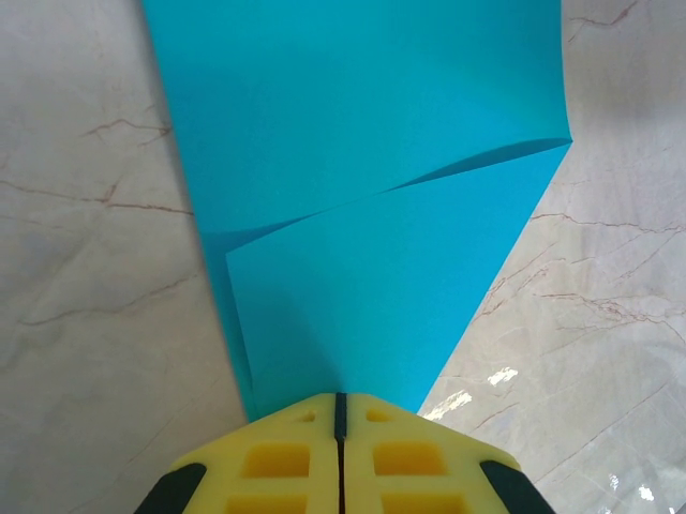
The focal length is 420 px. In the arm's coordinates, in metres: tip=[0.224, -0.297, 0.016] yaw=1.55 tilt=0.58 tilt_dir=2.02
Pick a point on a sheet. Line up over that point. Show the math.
Sheet: at (364, 161)
Spot straight below the gripper: (335, 412)
Offset right in the picture ≈ 0.006 m
Offset up in the picture ≈ 0.055 m
Picture right, in the arm's axes = (cos(yaw), sin(yaw)) = (cos(1.55), sin(1.55)) = (0.021, 1.000)
Picture up, in the arm's axes = (-sin(yaw), cos(yaw)) = (-1.000, 0.021)
Move = offset right · picture right + offset up · picture up = 0.006 · (0.021, 1.000) + 0.055 · (-1.000, 0.021) = (-0.055, 0.007) m
Goal = tip + move = (0.224, -0.297) + (-0.055, 0.007) = (0.169, -0.290) m
Distance to move = √((-0.055)² + 0.007²) = 0.055 m
Lined up already (within 0.02 m)? 0.055 ≥ 0.02, so no
